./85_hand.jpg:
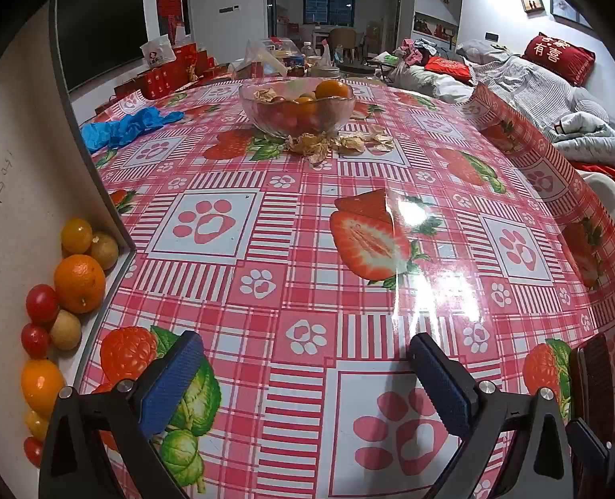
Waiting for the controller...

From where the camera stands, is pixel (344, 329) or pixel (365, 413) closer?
Pixel (365, 413)
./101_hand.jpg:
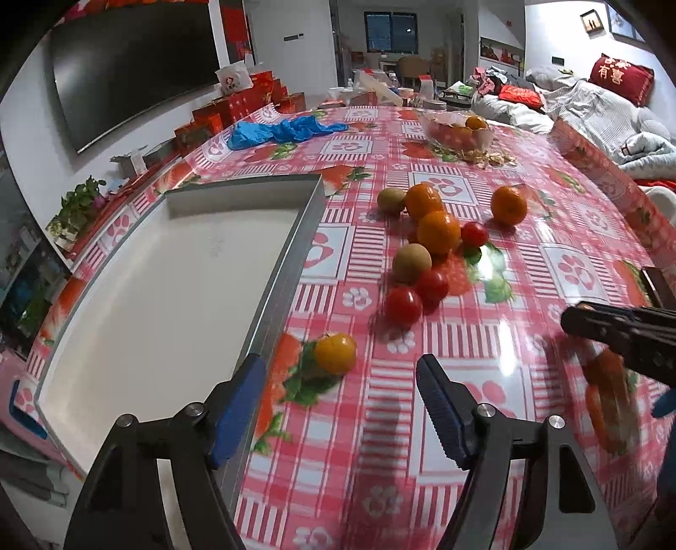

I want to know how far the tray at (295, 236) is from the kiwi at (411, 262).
78 millimetres
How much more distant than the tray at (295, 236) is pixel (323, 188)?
63 millimetres
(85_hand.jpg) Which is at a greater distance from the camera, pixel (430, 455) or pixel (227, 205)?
Pixel (227, 205)
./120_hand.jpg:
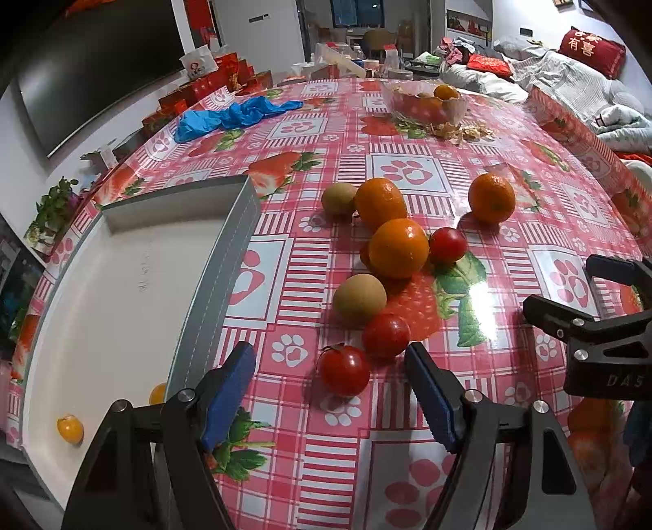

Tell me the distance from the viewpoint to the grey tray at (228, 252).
143 millimetres
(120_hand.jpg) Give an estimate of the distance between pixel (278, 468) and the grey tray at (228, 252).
122 millimetres
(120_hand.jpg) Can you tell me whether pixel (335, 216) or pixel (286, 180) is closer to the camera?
Pixel (335, 216)
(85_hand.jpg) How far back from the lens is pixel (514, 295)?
126 millimetres
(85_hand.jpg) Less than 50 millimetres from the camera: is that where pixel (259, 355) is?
No
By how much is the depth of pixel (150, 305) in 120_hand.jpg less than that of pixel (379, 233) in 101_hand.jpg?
68 millimetres
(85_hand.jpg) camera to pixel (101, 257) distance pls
118 millimetres
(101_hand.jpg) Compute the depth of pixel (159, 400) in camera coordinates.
129 millimetres
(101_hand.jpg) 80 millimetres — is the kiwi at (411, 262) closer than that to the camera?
No
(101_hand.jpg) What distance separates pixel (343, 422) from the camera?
124 millimetres
